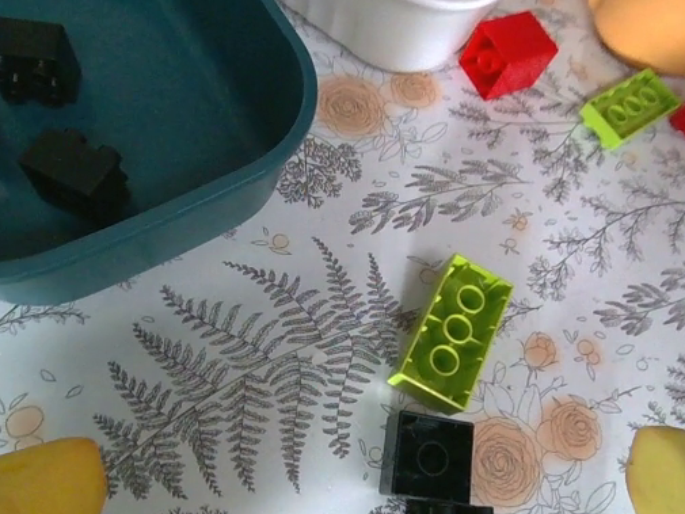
How far from the camera would you say pixel 21,431 is in m? Just the number.

0.199

How far off is the flowered table at pixel 254,347 from whoever took this picture in m? Just the number.

0.228

i need the depth for the six-stud lime brick at pixel 453,331
(in m) Just the number.

0.235

Give me the depth of the small lime brick at pixel 631,106. (in m) Just the number.

0.324

quick q: pixel 141,381 farther from cam than pixel 666,221?

no

Along the viewing direction, how far away is the red brick at pixel 510,53 in m? Just the number.

0.288

Am I right that pixel 333,437 is closer to the camera than pixel 385,243, or not?

yes

